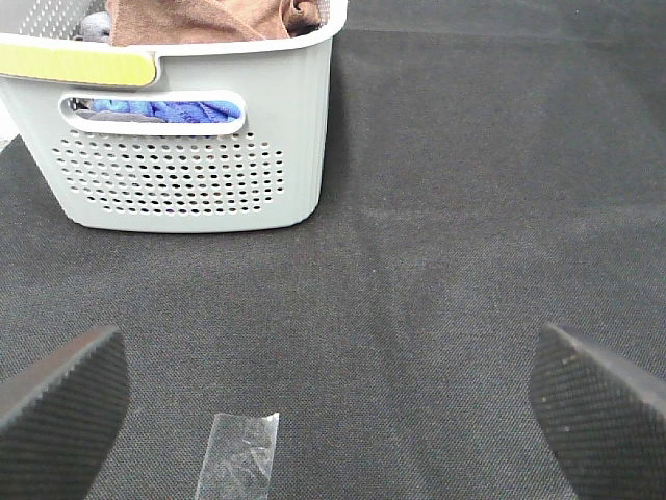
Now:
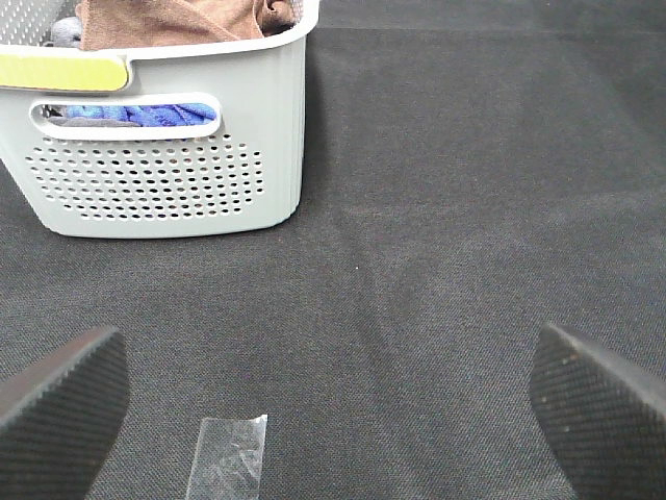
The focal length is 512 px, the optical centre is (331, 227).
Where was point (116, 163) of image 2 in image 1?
[140, 157]
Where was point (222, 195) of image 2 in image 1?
[242, 193]
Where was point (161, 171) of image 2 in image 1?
[184, 167]
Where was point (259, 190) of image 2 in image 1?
[279, 189]
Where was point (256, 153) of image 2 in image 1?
[278, 152]
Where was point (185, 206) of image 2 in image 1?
[206, 202]
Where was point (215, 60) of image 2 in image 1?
[242, 59]
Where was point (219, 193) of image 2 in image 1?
[239, 190]
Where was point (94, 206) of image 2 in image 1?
[116, 199]
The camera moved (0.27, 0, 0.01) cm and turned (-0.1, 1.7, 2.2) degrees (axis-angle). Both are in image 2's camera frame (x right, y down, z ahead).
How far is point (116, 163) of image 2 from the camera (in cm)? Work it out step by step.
Match in image 1: (140, 157)
Lens distortion: small
Corrected for the turn = (140, 157) rotated by (0.1, -1.7, -2.2) degrees = (120, 163)
Parallax in x = 120 - 116 = 4 px, too small to triangulate
Estimated depth ~ 38.2 cm
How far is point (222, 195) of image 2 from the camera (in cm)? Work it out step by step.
Match in image 1: (242, 193)
Lens distortion: small
Corrected for the turn = (242, 193) rotated by (0.1, -1.7, -2.2) degrees = (225, 196)
Parallax in x = 225 - 222 = 3 px, too small to triangulate
Estimated depth ~ 42.7 cm
